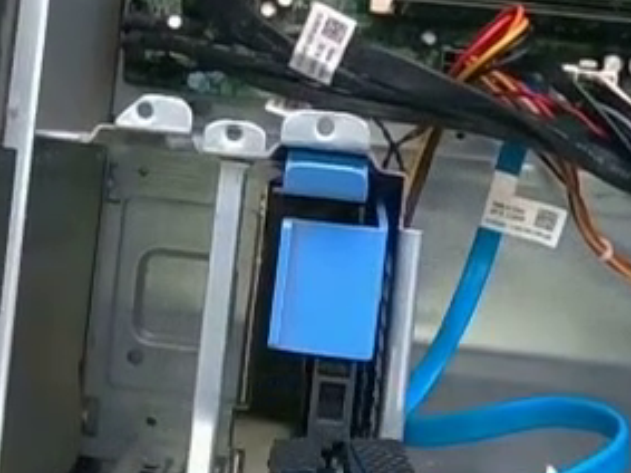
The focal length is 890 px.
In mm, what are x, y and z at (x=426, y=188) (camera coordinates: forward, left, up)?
(332, -41, 18)

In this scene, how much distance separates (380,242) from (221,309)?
3.5 cm

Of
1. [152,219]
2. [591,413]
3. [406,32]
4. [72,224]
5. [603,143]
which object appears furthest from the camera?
[152,219]

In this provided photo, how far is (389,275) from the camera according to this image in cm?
18.5

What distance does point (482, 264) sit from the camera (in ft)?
0.907

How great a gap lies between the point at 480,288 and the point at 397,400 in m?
0.090

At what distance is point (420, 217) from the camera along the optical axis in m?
0.333

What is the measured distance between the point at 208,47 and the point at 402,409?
12.6 cm

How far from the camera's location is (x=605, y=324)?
0.337 metres

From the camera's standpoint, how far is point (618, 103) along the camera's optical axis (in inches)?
10.67

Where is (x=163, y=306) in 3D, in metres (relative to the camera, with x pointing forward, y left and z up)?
(0.336, 0.057, -0.026)

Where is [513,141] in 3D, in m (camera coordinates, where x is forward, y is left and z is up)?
(0.257, -0.057, 0.028)

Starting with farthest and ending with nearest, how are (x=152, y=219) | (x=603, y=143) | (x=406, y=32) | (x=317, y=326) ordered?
(x=152, y=219) > (x=406, y=32) > (x=603, y=143) > (x=317, y=326)

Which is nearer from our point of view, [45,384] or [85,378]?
[45,384]

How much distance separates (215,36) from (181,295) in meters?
0.109

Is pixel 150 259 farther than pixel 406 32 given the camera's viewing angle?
Yes

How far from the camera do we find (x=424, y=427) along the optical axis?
0.777 feet

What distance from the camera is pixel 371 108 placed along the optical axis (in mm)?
254

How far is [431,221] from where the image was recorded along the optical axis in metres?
0.333

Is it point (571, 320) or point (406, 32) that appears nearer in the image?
point (406, 32)

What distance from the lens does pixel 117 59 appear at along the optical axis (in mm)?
320

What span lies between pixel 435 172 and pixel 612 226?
0.067m

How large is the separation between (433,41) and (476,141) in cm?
4.5
